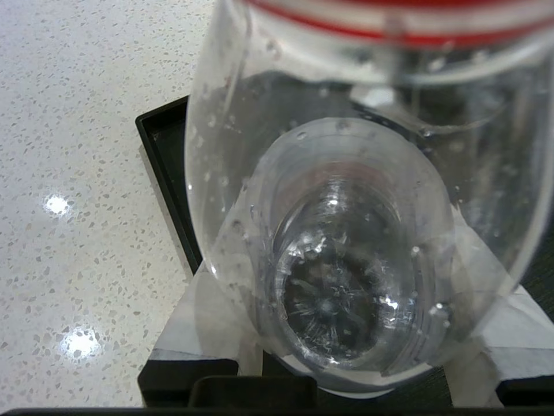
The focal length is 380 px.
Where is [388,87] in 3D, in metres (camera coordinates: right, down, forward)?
(0.079, -0.085, 0.260)

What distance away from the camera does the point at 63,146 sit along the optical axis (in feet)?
0.85

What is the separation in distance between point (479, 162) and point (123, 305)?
23.0 centimetres

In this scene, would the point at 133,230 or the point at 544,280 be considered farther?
the point at 133,230

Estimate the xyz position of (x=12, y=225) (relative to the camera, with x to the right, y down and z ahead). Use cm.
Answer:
(-16.1, 1.1, 24.0)

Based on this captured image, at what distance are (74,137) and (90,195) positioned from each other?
49 millimetres

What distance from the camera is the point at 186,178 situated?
240mm

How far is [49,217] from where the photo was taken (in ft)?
0.78

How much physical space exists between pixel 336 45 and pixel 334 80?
0.100 feet

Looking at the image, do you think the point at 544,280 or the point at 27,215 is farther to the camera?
the point at 27,215

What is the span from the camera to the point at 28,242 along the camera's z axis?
0.23m

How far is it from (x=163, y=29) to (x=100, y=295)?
7.82 inches

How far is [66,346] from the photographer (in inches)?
8.10

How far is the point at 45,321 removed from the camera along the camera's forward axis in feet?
0.70

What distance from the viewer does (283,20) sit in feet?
0.94

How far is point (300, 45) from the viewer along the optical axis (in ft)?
0.91

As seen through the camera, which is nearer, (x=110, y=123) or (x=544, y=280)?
(x=544, y=280)

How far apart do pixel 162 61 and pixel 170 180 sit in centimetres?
10.0

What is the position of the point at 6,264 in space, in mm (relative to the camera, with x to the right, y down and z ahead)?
(-158, 33, 230)

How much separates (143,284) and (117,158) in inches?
3.45

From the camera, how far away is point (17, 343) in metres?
0.21
